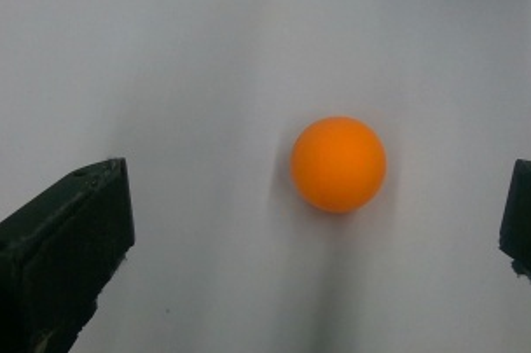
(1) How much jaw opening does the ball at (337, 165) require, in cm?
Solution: 3.9 cm
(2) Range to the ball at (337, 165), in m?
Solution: 0.146 m
